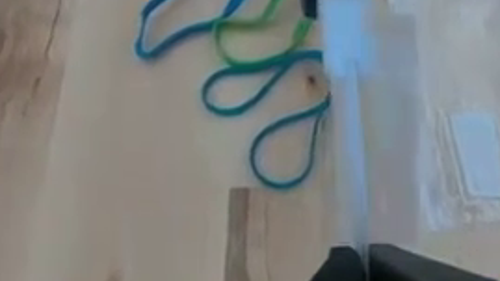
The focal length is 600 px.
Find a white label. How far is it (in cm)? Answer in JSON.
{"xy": [473, 125], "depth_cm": 30.1}
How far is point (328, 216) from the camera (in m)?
0.284
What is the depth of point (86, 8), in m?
0.327
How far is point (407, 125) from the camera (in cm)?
30.1
